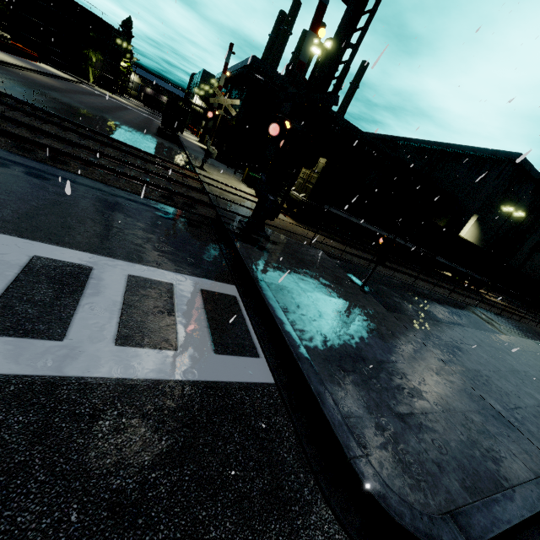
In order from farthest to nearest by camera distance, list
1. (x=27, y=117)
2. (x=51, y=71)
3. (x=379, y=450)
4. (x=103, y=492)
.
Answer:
(x=51, y=71) > (x=27, y=117) > (x=379, y=450) > (x=103, y=492)

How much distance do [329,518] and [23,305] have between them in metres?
4.48

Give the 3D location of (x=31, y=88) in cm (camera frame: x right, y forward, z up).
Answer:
(-1693, 1917, 1291)

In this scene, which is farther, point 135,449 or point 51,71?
point 51,71

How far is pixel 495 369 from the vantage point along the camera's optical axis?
891 centimetres

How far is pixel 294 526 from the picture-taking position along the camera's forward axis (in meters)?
2.68

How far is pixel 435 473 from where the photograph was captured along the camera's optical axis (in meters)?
3.75

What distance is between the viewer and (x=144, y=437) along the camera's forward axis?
2781mm

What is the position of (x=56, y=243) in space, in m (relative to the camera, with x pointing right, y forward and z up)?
(-3.91, 4.95, 0.49)

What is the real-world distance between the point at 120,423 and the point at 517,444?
7.26 metres

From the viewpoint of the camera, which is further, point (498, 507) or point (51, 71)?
point (51, 71)

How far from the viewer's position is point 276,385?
4246 millimetres

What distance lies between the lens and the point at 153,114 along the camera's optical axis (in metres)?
68.3

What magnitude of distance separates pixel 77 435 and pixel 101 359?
943mm

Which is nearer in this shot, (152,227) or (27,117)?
(152,227)

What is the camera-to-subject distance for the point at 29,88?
1884 centimetres

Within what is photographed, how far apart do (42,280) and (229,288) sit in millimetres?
3371

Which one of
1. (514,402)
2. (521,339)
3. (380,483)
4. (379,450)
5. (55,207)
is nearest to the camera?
(380,483)

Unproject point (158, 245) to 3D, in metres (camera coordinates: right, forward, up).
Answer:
(-2.74, 6.63, 0.59)

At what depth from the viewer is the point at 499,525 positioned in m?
3.42

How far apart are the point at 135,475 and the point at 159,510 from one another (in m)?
0.37

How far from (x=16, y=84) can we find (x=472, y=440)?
28.3 m

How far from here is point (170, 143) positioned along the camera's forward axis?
2791cm
